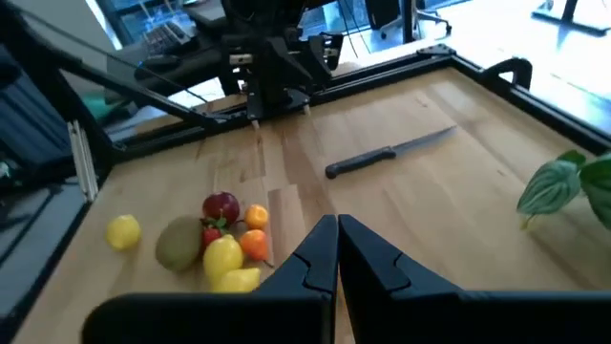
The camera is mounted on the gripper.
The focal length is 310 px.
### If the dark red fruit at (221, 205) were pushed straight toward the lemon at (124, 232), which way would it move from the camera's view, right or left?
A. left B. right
A.

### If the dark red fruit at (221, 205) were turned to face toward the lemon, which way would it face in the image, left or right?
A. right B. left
B.

